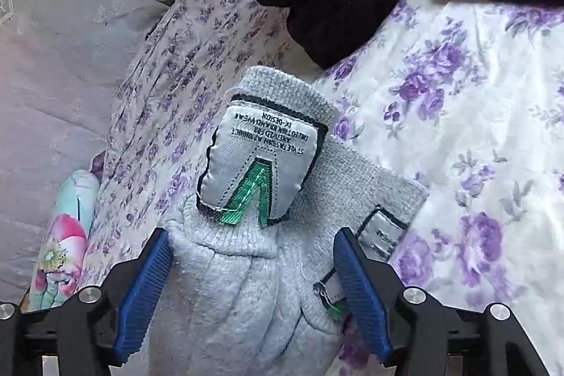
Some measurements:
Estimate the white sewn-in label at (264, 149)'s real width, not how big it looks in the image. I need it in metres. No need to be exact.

0.04 meters

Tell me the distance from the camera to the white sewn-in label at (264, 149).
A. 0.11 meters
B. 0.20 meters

A. 0.11 meters

